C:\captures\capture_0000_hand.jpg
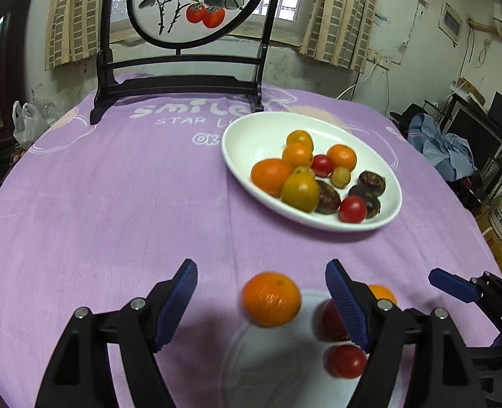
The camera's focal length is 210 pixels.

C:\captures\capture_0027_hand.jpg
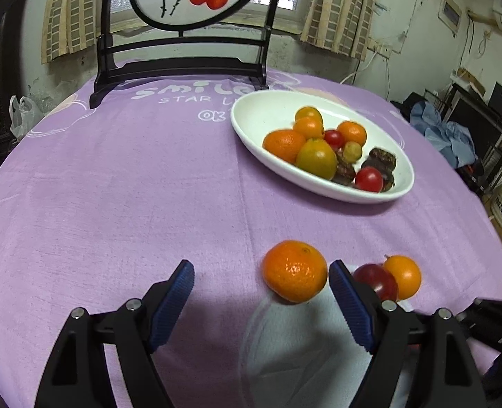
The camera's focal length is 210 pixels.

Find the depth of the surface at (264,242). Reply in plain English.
Its depth is about 161 millimeters.
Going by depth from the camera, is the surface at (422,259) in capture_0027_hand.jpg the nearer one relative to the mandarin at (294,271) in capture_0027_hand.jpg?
No
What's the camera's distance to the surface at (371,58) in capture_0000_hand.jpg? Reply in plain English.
The surface at (371,58) in capture_0000_hand.jpg sits about 831 millimeters away.
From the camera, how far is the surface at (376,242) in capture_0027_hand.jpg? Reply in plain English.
Roughly 176 millimeters from the viewpoint.
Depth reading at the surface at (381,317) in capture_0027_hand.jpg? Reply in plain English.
It's roughly 64 millimeters from the lens.
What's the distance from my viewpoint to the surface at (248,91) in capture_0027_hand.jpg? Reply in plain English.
Around 372 millimeters.
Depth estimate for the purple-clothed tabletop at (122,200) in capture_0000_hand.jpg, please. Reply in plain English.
About 200 millimeters from the camera.
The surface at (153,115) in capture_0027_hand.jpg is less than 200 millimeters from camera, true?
No
